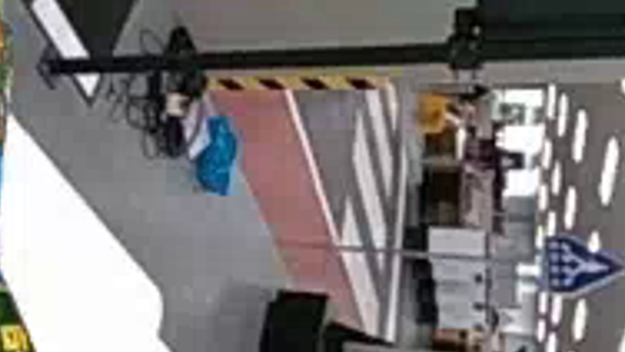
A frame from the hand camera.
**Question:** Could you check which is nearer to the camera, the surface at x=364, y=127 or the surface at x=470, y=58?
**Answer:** I'd say the surface at x=470, y=58.

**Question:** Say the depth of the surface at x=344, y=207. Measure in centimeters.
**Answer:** About 636 centimetres.

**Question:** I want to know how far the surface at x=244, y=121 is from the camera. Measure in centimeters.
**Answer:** That's 384 centimetres.

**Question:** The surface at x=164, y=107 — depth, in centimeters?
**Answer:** Maybe 268 centimetres.

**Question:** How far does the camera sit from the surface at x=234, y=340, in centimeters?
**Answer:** The surface at x=234, y=340 sits about 364 centimetres away.

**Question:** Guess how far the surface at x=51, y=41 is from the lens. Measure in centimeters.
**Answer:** 200 centimetres, roughly.

